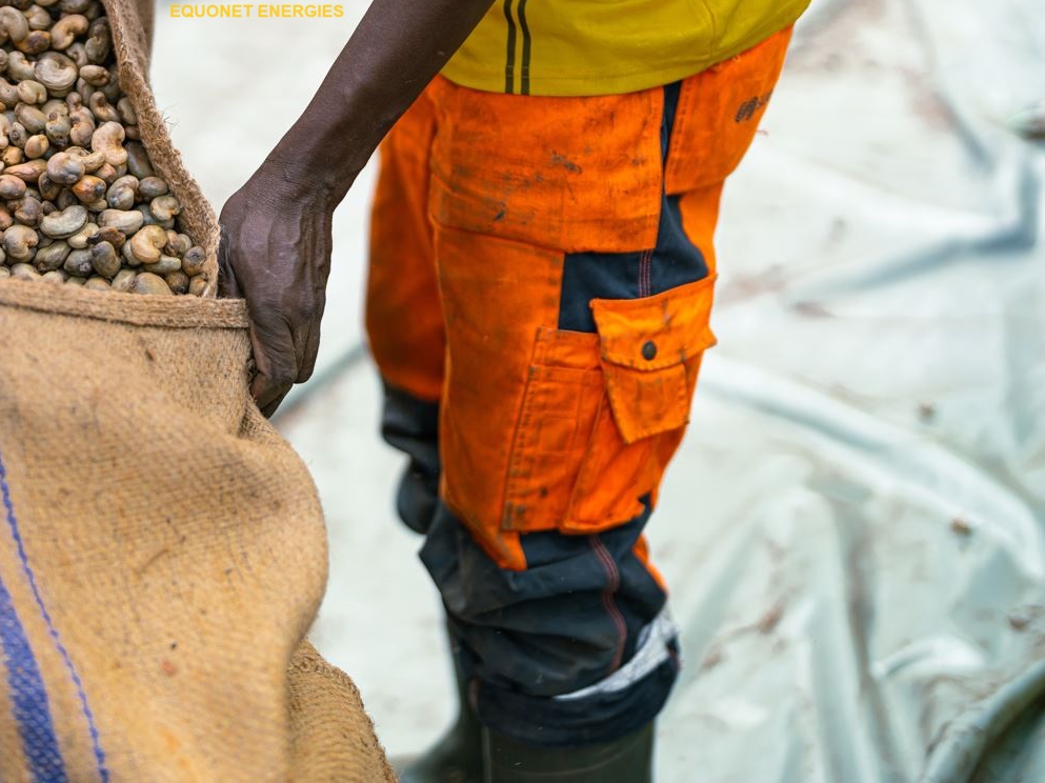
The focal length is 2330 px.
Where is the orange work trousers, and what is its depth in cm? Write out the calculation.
Position in the image: (550, 369)
Edge pixels: (530, 740), (570, 100)
Apparent size = √((570 - 530)² + (740 - 100)²) = 641 px
True size ≈ 67.5 cm
Distance = focal length · true size / apparent size = 2330 · 67.5 / 641 = 245.4 cm
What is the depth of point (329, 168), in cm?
223.9
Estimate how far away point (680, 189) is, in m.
2.392
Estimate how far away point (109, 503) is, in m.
1.956
